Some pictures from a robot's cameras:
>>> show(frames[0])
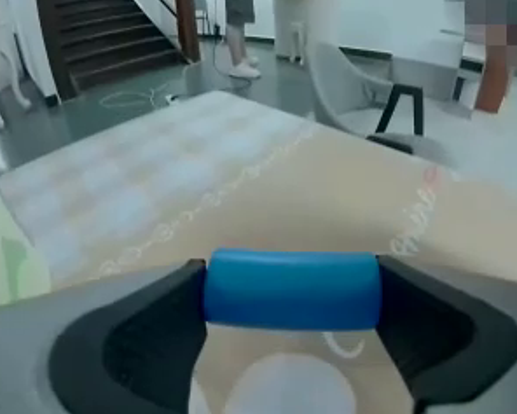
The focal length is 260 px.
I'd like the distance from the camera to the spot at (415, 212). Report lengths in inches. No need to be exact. about 8 in
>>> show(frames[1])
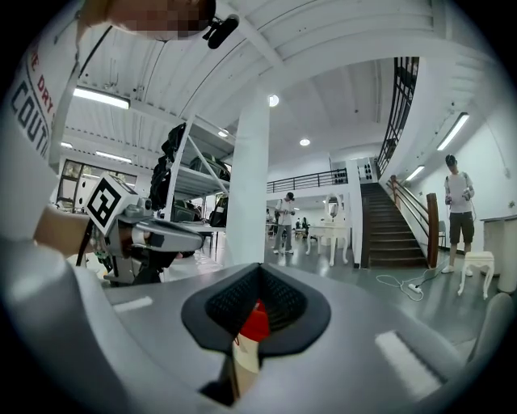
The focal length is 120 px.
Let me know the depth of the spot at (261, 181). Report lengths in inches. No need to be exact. about 41 in
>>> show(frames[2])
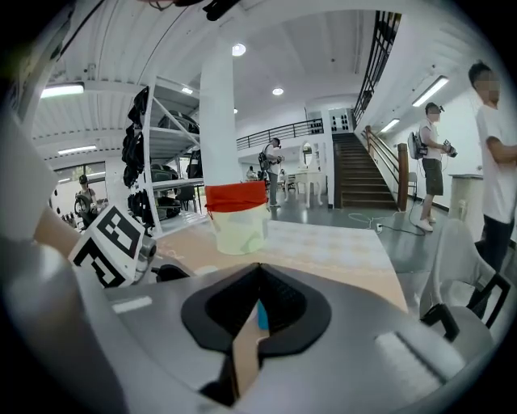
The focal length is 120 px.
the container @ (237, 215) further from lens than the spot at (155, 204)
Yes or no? no
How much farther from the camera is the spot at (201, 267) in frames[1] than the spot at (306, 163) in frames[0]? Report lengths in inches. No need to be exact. 30 in
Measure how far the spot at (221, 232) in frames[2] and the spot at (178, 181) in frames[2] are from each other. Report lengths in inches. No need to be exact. about 34 in
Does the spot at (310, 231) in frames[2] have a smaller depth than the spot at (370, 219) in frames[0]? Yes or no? no
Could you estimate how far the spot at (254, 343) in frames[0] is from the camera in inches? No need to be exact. about 6 in
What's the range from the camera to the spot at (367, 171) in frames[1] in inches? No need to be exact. about 229 in
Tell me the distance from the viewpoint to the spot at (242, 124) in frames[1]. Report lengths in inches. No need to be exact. about 43 in
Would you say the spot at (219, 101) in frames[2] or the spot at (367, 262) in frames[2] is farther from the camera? the spot at (219, 101) in frames[2]
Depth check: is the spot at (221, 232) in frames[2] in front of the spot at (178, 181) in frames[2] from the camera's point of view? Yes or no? yes
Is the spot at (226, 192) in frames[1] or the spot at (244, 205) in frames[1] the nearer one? the spot at (244, 205) in frames[1]
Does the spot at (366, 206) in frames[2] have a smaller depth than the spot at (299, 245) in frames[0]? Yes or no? no
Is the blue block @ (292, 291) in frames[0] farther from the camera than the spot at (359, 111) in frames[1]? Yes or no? no
